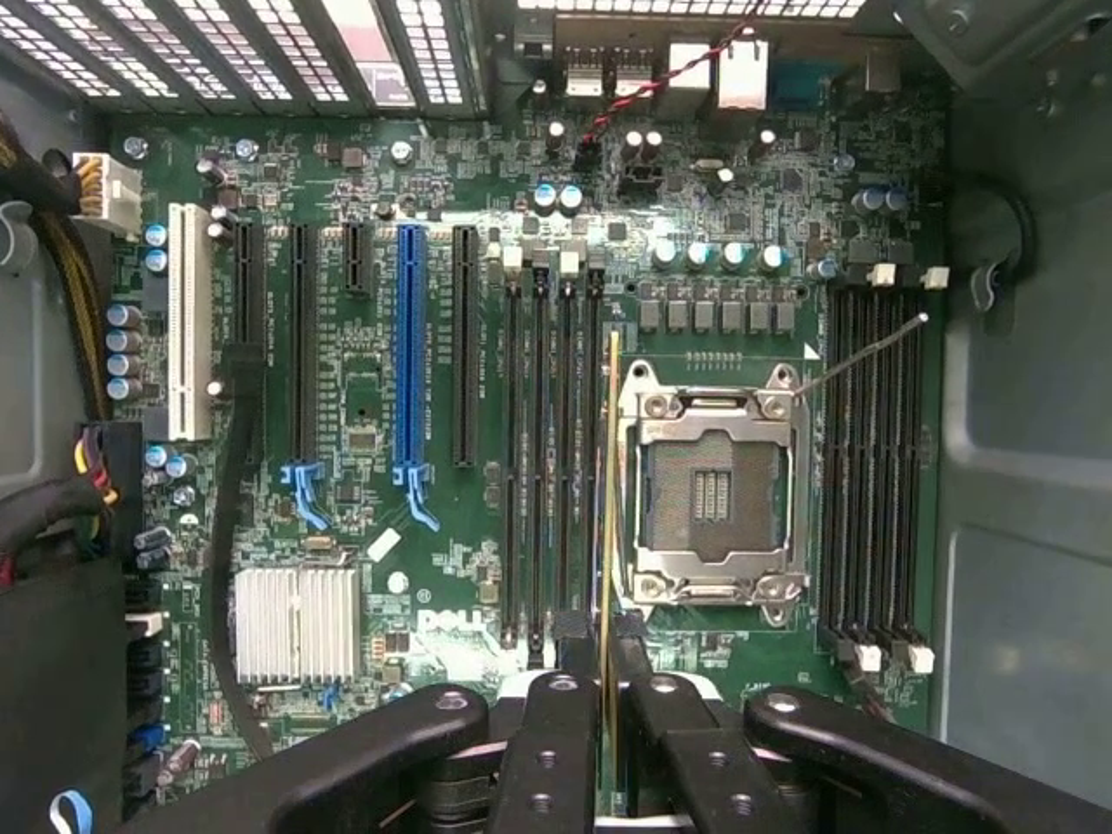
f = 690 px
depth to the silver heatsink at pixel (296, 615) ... 26 centimetres
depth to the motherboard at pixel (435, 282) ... 26 centimetres
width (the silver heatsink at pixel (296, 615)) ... 5 centimetres
